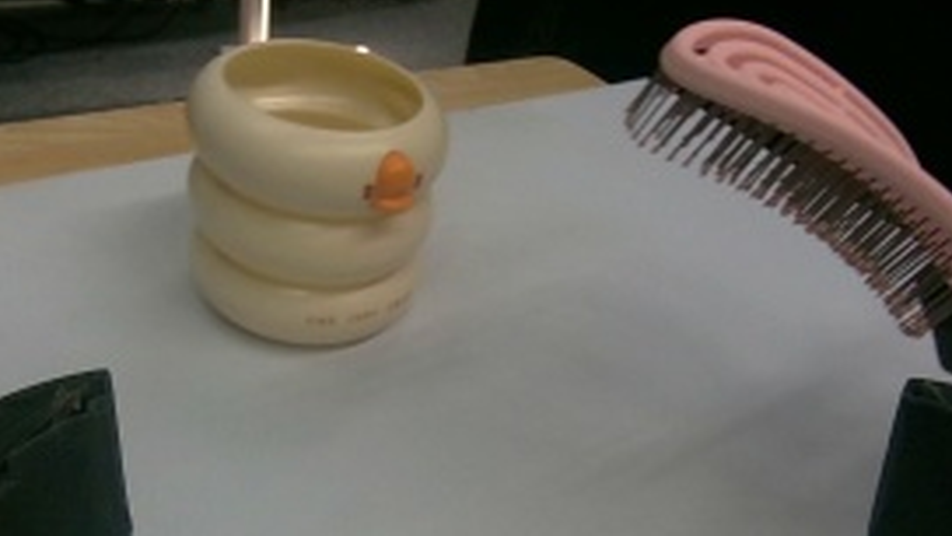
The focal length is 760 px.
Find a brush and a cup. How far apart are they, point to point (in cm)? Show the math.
Brush: pixel (806, 166), depth ~ 19.6 cm
Cup: pixel (313, 180), depth ~ 27.0 cm
Gap in the image plane ~ 14.0 cm
Depth gap = 27.0 - 19.6 = 7.4 cm
Distance = sqrt(gap in the image plane**2 + depth gap**2) = sqrt(14.0**2 + 7.4**2) = 15.8 cm
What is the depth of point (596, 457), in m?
0.32
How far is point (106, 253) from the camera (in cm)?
35.1
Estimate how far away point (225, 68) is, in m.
0.30
